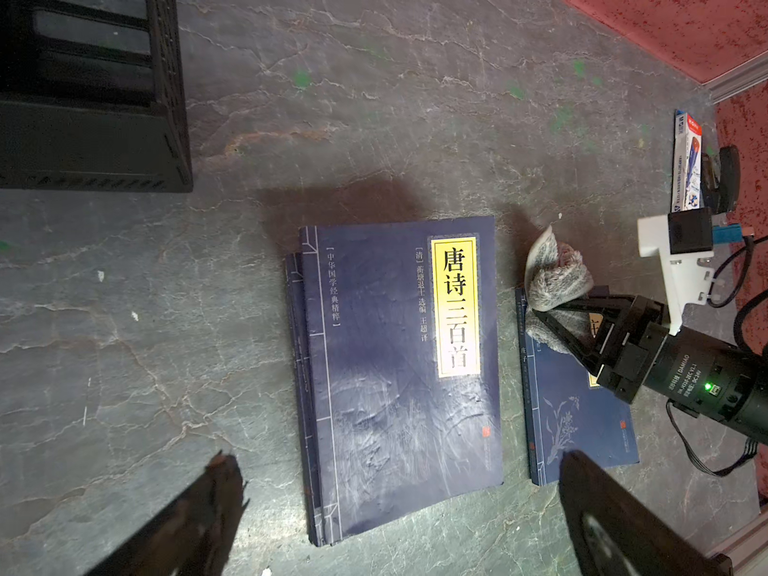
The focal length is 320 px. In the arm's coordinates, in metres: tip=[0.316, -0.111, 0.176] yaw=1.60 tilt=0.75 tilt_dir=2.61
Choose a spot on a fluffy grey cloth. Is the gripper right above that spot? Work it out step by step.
Fluffy grey cloth: pixel (557, 277)
Spot straight below the gripper: (316, 399)
Error right in the picture ~ 0.218 m
Error up in the picture ~ 0.086 m
Picture right, in the arm's axes = (cos(yaw), sin(yaw)) = (cos(1.60), sin(1.60)) = (-0.029, 1.000)
Picture up, in the arm's axes = (-sin(yaw), cos(yaw)) = (-1.000, -0.029)
Move = error right * picture right + error up * picture up = 0.218 * (-0.029, 1.000) + 0.086 * (-1.000, -0.029) = (-0.092, 0.216) m
Target = tip + move = (0.316, -0.111) + (-0.092, 0.216) = (0.224, 0.105) m
Distance to move = sqrt((-0.092)**2 + 0.216**2) = 0.235 m
Lined up (within 0.02 m)? 0.235 >= 0.02, so no
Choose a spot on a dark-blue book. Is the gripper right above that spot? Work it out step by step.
Dark-blue book: pixel (397, 282)
Spot straight below the gripper: (316, 399)
Error right in the picture ~ 0.049 m
Error up in the picture ~ 0.070 m
Picture right, in the arm's axes = (cos(yaw), sin(yaw)) = (cos(1.60), sin(1.60)) = (-0.029, 1.000)
Picture up, in the arm's axes = (-sin(yaw), cos(yaw)) = (-1.000, -0.029)
Move = error right * picture right + error up * picture up = 0.049 * (-0.029, 1.000) + 0.070 * (-1.000, -0.029) = (-0.071, 0.047) m
Target = tip + move = (0.316, -0.111) + (-0.071, 0.047) = (0.245, -0.064) m
Distance to move = sqrt((-0.071)**2 + 0.047**2) = 0.085 m
Lined up (within 0.02 m)? 0.085 >= 0.02, so no
